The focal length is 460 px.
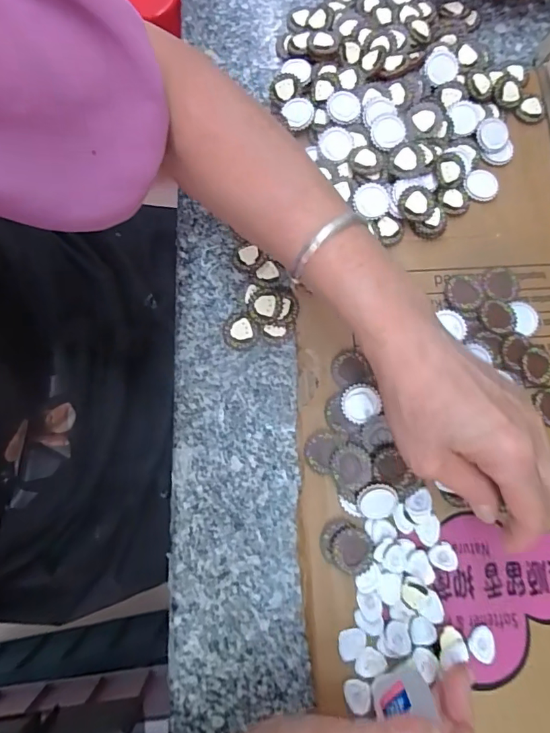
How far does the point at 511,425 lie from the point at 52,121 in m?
0.256

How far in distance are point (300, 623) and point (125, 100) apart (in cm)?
34.1

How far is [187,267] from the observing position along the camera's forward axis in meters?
0.364

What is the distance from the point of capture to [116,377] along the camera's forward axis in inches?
16.23

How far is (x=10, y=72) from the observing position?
0.169 m

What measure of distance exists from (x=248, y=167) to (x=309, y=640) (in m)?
0.307

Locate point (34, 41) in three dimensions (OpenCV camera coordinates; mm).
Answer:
(-100, -136, 171)

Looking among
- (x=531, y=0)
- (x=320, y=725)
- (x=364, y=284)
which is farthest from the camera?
(x=531, y=0)

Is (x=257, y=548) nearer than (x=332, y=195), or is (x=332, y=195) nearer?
(x=332, y=195)

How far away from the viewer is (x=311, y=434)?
34.8cm

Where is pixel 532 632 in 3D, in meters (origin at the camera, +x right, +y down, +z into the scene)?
(0.173, 0.171, 0.347)

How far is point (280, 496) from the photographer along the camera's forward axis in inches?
13.97

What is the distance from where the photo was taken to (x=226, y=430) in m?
0.357

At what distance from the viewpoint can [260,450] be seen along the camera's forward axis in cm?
35.7

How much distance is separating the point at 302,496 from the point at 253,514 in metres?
0.038

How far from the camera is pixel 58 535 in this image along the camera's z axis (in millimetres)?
421

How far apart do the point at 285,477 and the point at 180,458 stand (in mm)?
78

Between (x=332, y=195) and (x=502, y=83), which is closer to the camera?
(x=332, y=195)

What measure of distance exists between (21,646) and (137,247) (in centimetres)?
91.1

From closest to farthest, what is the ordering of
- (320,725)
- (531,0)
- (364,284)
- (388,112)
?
1. (364,284)
2. (320,725)
3. (388,112)
4. (531,0)

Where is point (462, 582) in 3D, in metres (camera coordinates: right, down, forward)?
(0.127, 0.140, 0.345)

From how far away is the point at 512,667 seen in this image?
13.34 inches

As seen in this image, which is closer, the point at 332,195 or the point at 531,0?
the point at 332,195
